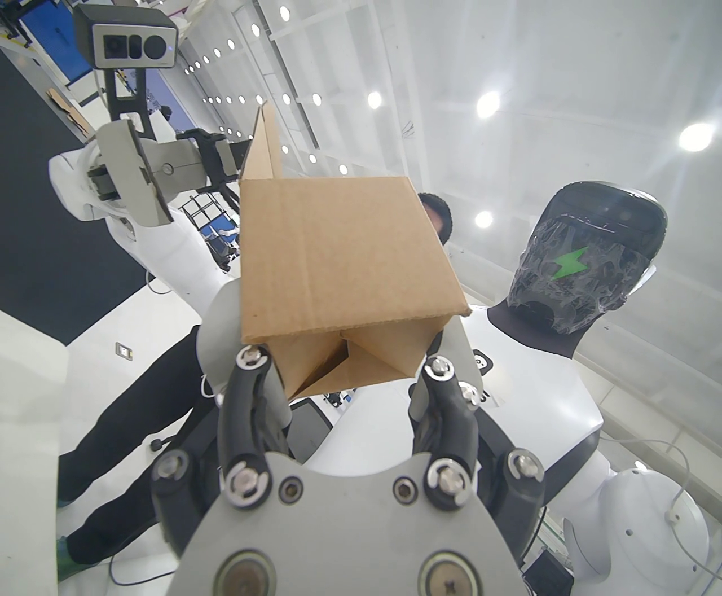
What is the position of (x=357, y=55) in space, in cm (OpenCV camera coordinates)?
(7.5, -354.9, 371.6)

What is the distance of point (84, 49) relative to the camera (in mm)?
161

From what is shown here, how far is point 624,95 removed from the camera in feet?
7.302

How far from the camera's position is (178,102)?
226.98 inches

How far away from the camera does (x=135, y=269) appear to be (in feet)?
3.010

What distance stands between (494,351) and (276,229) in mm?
312

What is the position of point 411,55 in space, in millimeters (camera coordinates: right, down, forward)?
(742, -3075, 3207)

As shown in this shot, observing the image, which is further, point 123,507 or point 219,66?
point 219,66

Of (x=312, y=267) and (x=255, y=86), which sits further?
(x=255, y=86)

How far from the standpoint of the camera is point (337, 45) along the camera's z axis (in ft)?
12.549

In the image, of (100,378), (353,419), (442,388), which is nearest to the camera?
(442,388)

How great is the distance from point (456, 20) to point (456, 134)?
1.203 m

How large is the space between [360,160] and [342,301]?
5.810m

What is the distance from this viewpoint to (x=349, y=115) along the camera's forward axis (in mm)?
4629

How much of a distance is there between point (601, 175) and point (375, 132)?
10.649 feet

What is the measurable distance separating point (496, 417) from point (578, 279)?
227mm

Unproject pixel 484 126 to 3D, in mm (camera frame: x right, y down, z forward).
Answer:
(1635, -2163, 3215)

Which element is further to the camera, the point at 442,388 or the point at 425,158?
the point at 425,158

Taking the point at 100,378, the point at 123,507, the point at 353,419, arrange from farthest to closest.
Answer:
the point at 100,378 > the point at 123,507 > the point at 353,419

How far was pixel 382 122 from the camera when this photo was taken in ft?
14.006

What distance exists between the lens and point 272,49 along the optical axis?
4.706 metres

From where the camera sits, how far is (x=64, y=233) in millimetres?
751

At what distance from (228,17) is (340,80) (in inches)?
118.77
